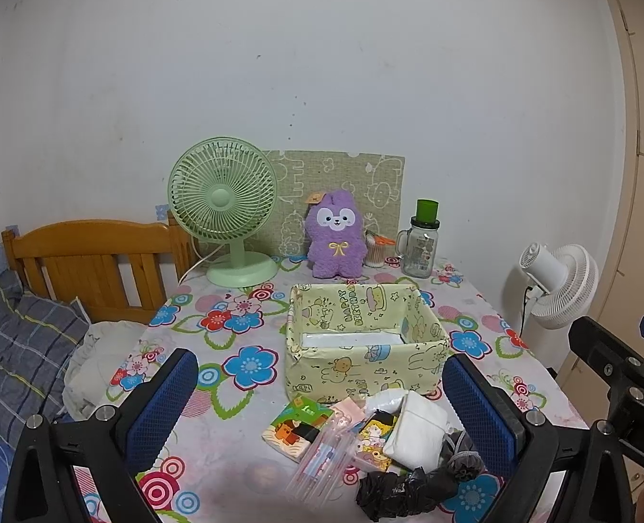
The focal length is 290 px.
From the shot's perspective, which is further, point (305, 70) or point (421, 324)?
point (305, 70)

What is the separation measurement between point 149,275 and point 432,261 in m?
0.792

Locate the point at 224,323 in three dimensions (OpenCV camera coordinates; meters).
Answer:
(-0.177, 0.112, 0.507)

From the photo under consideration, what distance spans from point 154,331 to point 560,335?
62.45 inches

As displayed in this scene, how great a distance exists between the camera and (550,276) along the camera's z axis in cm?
68.2

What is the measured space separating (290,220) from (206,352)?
0.442 metres

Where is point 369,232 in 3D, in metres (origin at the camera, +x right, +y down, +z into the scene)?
(0.128, -0.078, 0.785)

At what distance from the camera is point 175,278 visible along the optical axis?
80.5 centimetres

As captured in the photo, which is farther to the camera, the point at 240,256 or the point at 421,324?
the point at 240,256

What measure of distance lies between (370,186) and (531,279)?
1.859 feet

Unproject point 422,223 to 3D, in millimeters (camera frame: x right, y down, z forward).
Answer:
(233, -88, 656)

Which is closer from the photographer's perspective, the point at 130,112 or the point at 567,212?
the point at 130,112

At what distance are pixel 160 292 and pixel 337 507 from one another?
0.788m

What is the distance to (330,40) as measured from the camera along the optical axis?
1.938ft

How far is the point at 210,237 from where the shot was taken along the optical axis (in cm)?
56.8

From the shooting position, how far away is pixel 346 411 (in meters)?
0.323

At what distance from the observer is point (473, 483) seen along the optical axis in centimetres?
22.3

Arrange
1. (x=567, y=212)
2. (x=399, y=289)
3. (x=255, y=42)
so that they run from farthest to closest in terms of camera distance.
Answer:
(x=567, y=212) > (x=255, y=42) > (x=399, y=289)

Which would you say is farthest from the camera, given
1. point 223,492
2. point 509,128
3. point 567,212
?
point 567,212

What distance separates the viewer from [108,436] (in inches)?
1.97

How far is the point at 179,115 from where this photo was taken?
2.094ft

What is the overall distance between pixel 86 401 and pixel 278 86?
84.0 cm

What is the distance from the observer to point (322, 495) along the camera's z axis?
229 mm
